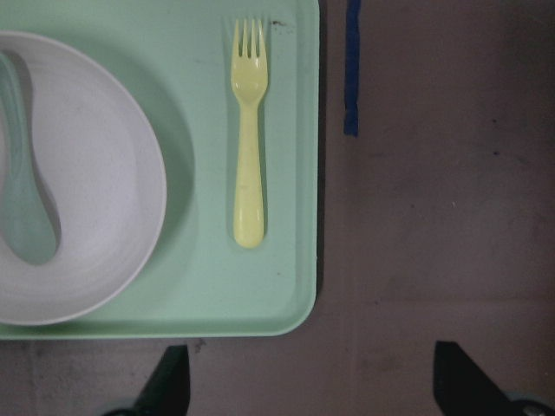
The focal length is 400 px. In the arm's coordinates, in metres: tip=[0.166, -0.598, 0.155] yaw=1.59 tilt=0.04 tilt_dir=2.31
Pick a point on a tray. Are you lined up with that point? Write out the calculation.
Tray: at (203, 286)
Where the gripper would land: (291, 269)
Error right in the image ≈ -0.068 m
Error up in the image ≈ -0.011 m
Image right, in the arm's axes = (cos(yaw), sin(yaw)) = (cos(1.59), sin(1.59)) = (-0.019, 1.000)
Image up, in the arm's axes = (-sin(yaw), cos(yaw)) = (-1.000, -0.019)
Move = error right × image right + error up × image up = -0.068 × (-0.019, 1.000) + (-0.011) × (-1.000, -0.019) = (0.012, -0.068) m
New position = tip + move = (0.166, -0.598) + (0.012, -0.068) = (0.178, -0.666) m
Distance to move = √(0.012² + (-0.068)²) = 0.069 m
Lined up (within 0.02 m)? 0.069 ≥ 0.02, so no
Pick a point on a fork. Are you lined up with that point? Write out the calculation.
Fork: at (249, 67)
Where the gripper would land: (291, 269)
Error right in the image ≈ -0.027 m
Error up in the image ≈ 0.149 m
Image right, in the arm's axes = (cos(yaw), sin(yaw)) = (cos(1.59), sin(1.59)) = (-0.019, 1.000)
Image up, in the arm's axes = (-sin(yaw), cos(yaw)) = (-1.000, -0.019)
Move = error right × image right + error up × image up = -0.027 × (-0.019, 1.000) + 0.149 × (-1.000, -0.019) = (-0.148, -0.030) m
New position = tip + move = (0.166, -0.598) + (-0.148, -0.030) = (0.018, -0.628) m
Distance to move = √((-0.148)² + (-0.030)²) = 0.151 m
Lined up (within 0.02 m)? 0.151 ≥ 0.02, so no
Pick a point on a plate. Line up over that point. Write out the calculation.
Plate: at (99, 162)
Where the gripper would land: (291, 269)
Error right in the image ≈ -0.137 m
Error up in the image ≈ 0.085 m
Image right, in the arm's axes = (cos(yaw), sin(yaw)) = (cos(1.59), sin(1.59)) = (-0.019, 1.000)
Image up, in the arm's axes = (-sin(yaw), cos(yaw)) = (-1.000, -0.019)
Move = error right × image right + error up × image up = -0.137 × (-0.019, 1.000) + 0.085 × (-1.000, -0.019) = (-0.082, -0.139) m
New position = tip + move = (0.166, -0.598) + (-0.082, -0.139) = (0.084, -0.737) m
Distance to move = √((-0.082)² + (-0.139)²) = 0.161 m
Lined up before moving (within 0.02 m)? 0.161 ≥ 0.02, so no
